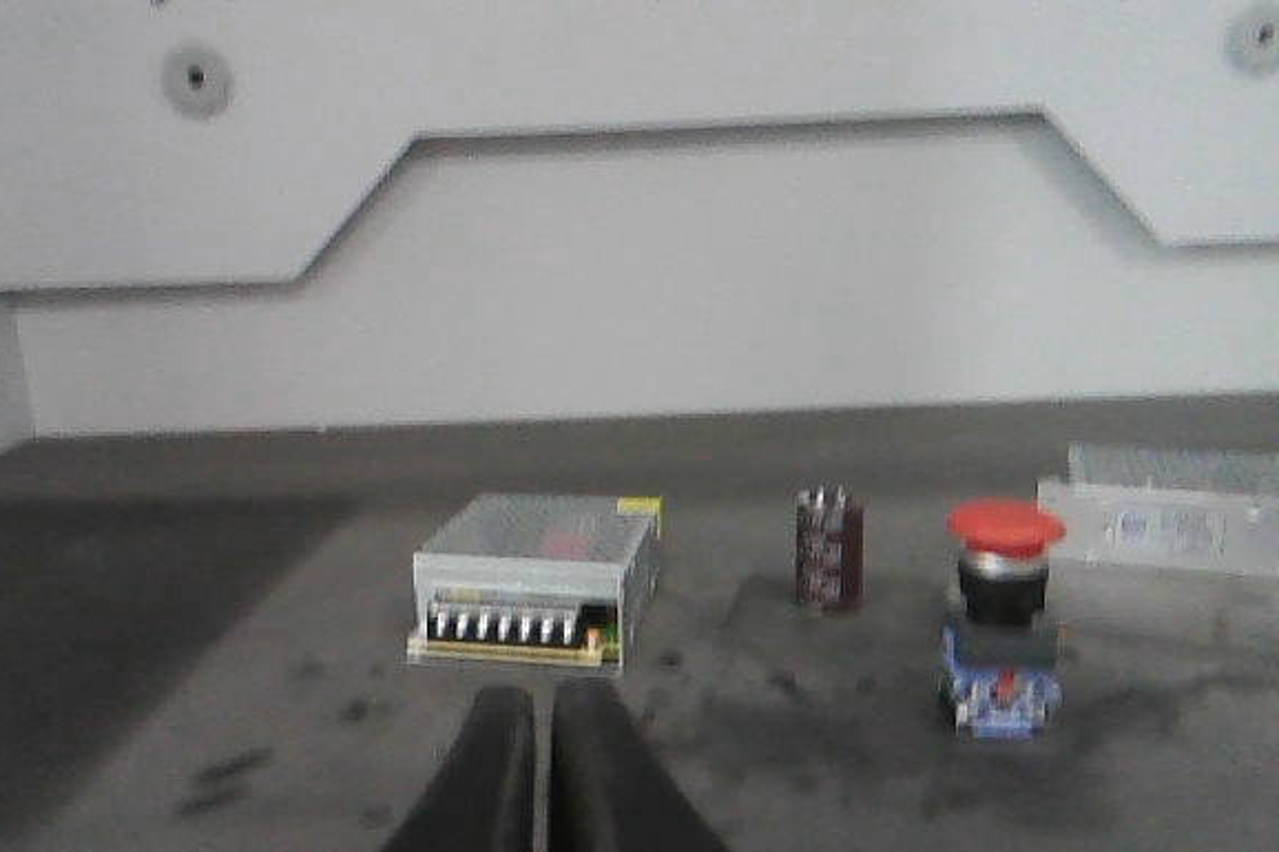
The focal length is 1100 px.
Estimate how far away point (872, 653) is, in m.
0.467
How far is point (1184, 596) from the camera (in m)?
0.517
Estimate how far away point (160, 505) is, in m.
0.747
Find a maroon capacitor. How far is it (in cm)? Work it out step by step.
Position in the image: (828, 514)
Endpoints: (828, 487), (828, 609)
Size in pixels = 609 - 487 = 122 px
Actual size ≈ 5.7 cm
Depth = focal length · actual size / size in pixels = 1100 · 5.7 / 122 = 51.4 cm
